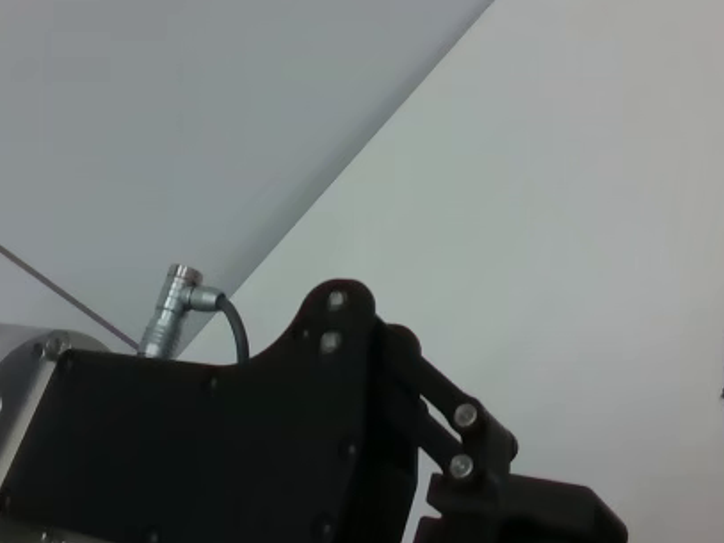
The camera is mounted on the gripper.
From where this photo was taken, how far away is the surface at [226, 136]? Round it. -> Roughly 70 centimeters.
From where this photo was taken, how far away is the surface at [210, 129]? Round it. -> Roughly 69 centimeters.
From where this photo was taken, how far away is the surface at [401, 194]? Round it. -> Roughly 65 centimeters.
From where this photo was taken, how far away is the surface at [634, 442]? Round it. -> Roughly 45 centimeters.
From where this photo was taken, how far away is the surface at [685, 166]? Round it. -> Roughly 52 centimeters.
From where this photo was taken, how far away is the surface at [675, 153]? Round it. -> Roughly 53 centimeters.
